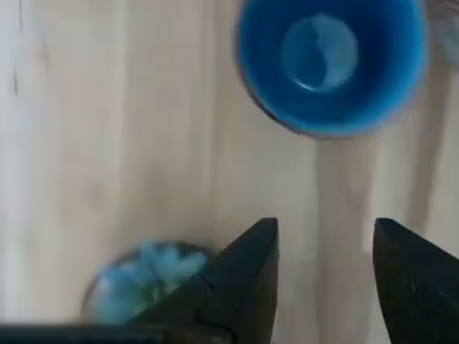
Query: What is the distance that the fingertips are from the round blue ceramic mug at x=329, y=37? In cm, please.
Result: Looks like 20.8cm.
